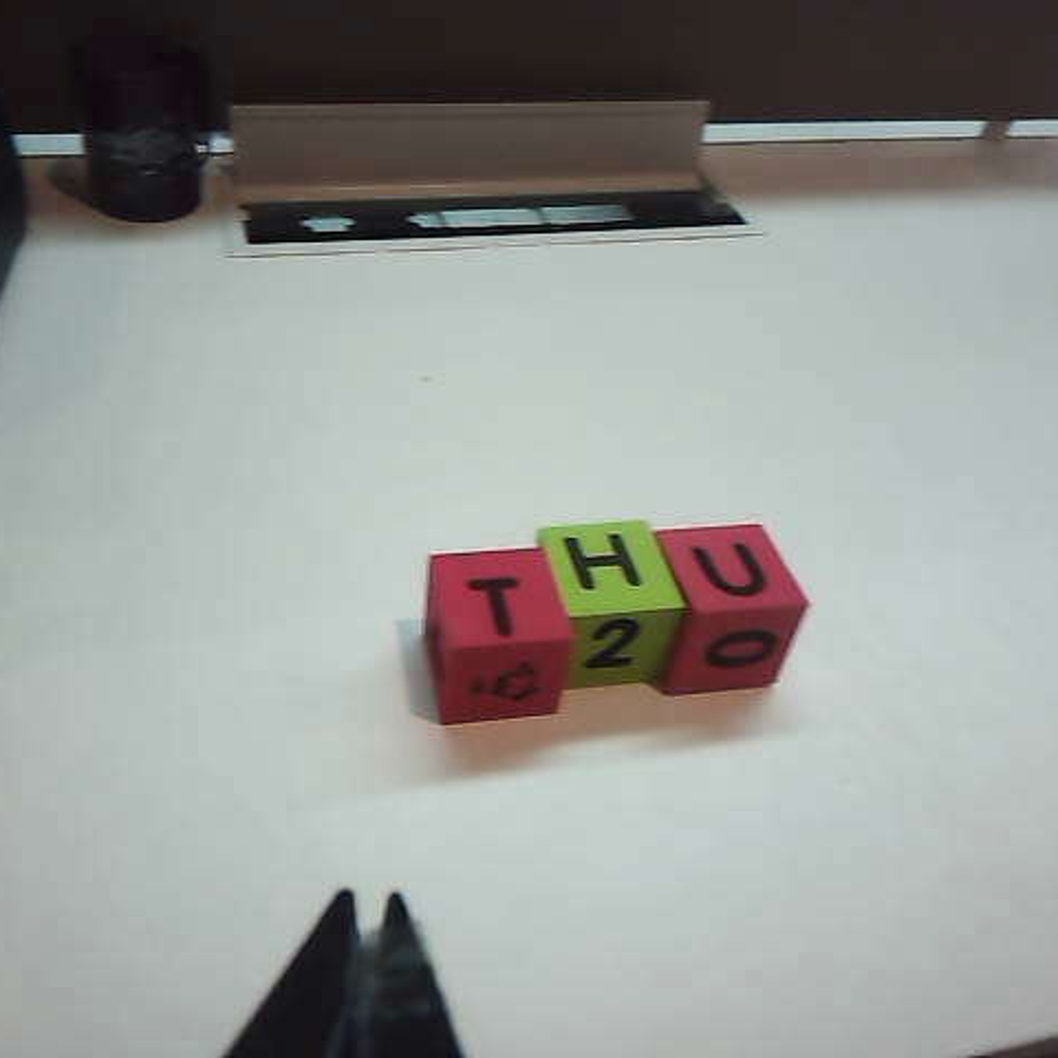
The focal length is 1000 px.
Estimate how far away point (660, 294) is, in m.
0.681
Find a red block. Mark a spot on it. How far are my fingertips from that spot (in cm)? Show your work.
Where the fingertips would meet: pixel (366, 932), depth ≈ 9.5 cm
Red block: pixel (497, 618), depth ≈ 39.2 cm
Ahead = object depth − fingertip depth = 39.2 − 9.5 = 29.7 cm
Right of the fingertips ≈ 2.2 cm
Down from the fingertips ≈ -0.4 cm
Distance = √(ahead² + right² + down²) = √(29.7² + 2.2² + (-0.4)²) = 29.8 cm
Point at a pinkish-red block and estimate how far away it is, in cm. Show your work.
Location: (746, 605)
Edge pixels: (731, 525), (733, 688)
Size in pixels = √((733 − 731)² + (688 − 525)²) = 163 px
True size ≈ 7.1 cm
Depth = focal length × true size / size in pixels = 1000 × 7.1 / 163 = 43.6 cm
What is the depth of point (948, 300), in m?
0.708
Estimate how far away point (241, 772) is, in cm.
39.0
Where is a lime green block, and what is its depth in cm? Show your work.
Location: (624, 600)
Edge pixels: (601, 523), (635, 680)
Size in pixels = √((635 − 601)² + (680 − 523)²) = 161 px
True size ≈ 7.0 cm
Depth = focal length × true size / size in pixels = 1000 × 7.0 / 161 = 43.5 cm
